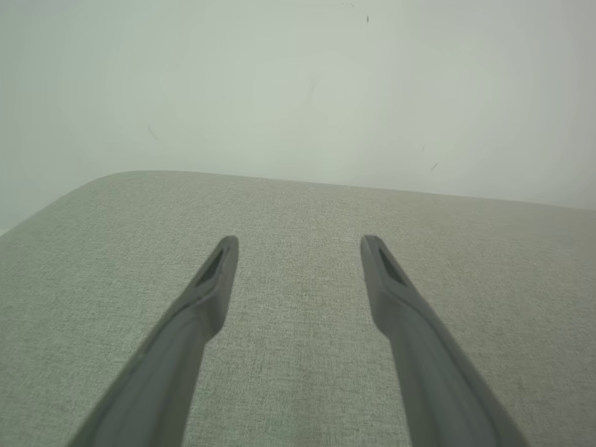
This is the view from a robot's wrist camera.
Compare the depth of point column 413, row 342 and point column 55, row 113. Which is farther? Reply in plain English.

Point column 55, row 113 lies farther out.

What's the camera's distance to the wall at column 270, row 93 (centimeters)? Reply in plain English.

Its depth is about 57.4cm.

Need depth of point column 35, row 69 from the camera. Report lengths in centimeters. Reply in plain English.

I'd say 55.2cm.

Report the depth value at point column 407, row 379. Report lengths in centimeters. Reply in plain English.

Maybe 6.8cm.

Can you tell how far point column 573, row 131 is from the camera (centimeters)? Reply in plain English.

Approximately 58.8cm.

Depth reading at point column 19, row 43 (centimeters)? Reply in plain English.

I'd estimate 53.2cm.

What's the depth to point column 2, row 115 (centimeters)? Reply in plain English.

59.0cm.

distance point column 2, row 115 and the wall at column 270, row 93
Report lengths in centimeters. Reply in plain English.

The distance is about 56.1cm.

